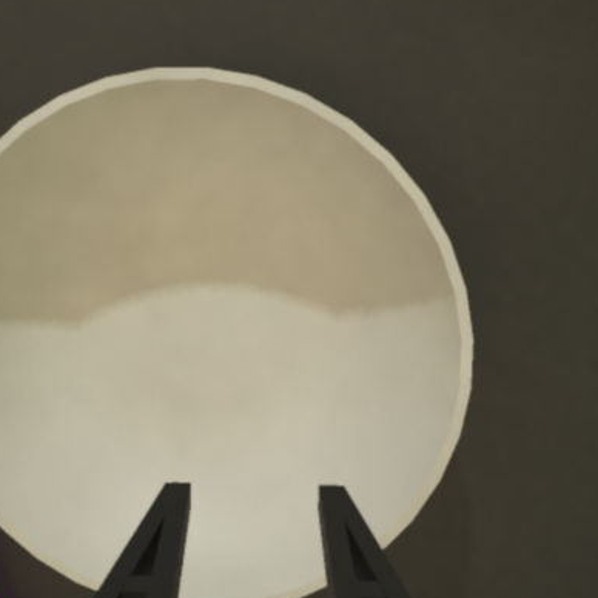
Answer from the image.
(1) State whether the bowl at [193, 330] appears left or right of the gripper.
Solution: left
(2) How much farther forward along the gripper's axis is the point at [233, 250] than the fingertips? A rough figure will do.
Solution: approx. 13 cm
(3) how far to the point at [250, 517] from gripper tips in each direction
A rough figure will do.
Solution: left: 0 cm, down: 8 cm, forward: 11 cm
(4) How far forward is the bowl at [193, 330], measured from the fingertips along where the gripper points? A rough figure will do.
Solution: approx. 13 cm
